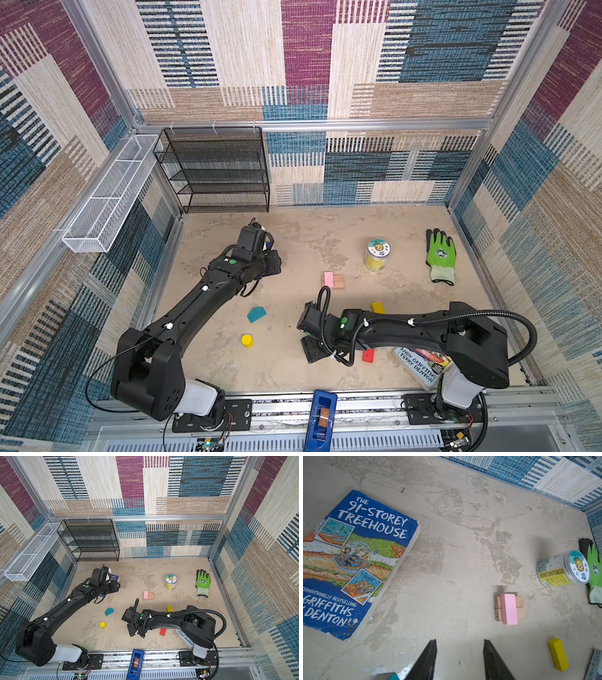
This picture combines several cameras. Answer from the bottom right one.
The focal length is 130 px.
Move the jaws to point at the blue paperback located at 346,564: how far each way?
[A] 17 cm right / 0 cm up [B] 17 cm left / 0 cm up
B
Tell me which way, left or right, the TCP should go for the pink block located at 509,609.
[A] left [B] right
B
How far forward is the blue paperback located at 346,564, measured from the fingertips along where the gripper points?
[A] 32 cm [B] 19 cm [C] 11 cm [D] 6 cm
C
How far forward until the jaws are level with the pink block located at 509,609?
[A] 14 cm [B] 22 cm
A
